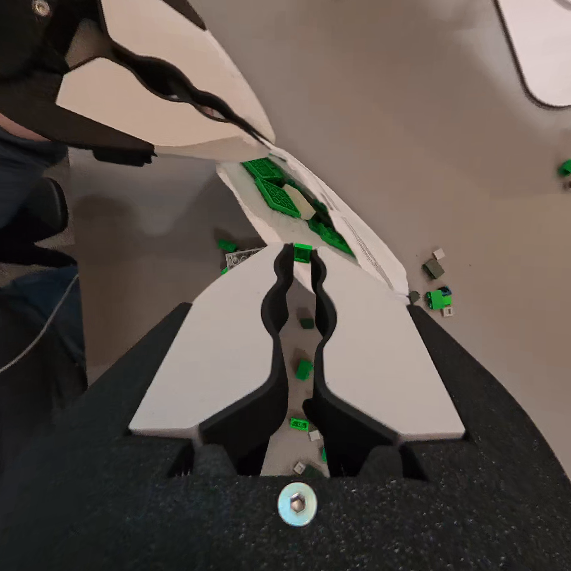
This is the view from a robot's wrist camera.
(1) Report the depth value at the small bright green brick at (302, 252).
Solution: Its depth is about 13.5 cm.
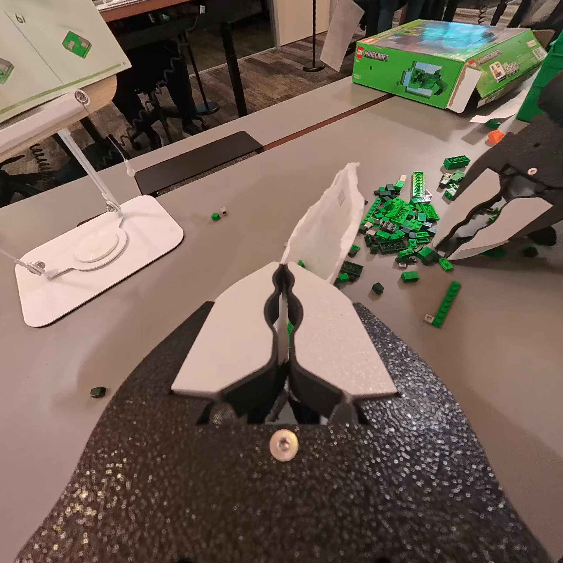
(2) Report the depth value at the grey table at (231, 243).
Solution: Its depth is about 34.4 cm.
